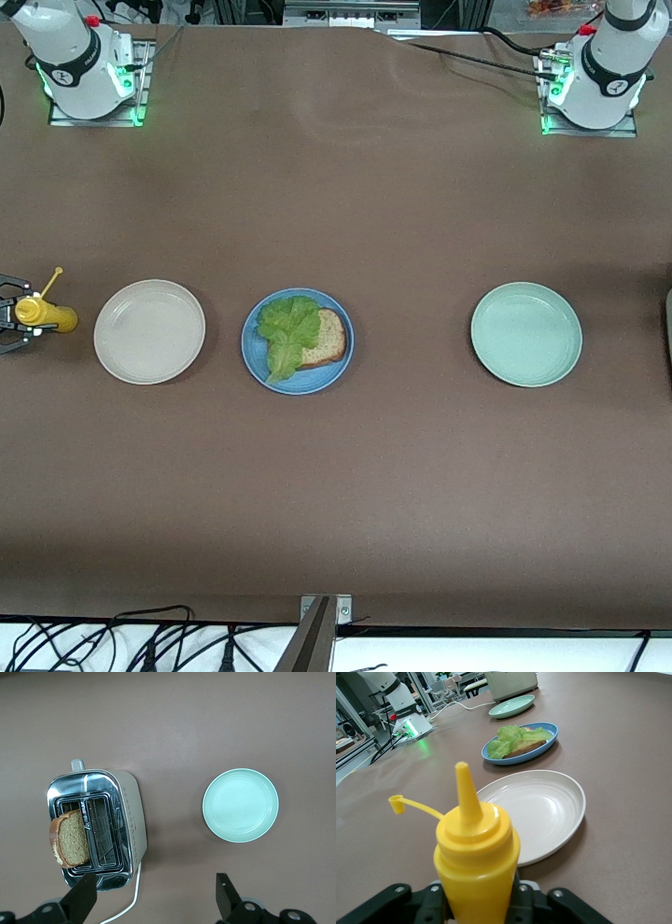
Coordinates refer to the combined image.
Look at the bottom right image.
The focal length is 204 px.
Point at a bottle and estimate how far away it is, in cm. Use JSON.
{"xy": [475, 855], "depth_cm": 8.6}
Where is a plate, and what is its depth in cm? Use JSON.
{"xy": [544, 747], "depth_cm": 43.9}
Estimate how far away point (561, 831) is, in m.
0.260
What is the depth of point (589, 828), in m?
0.260
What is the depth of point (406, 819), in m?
0.435
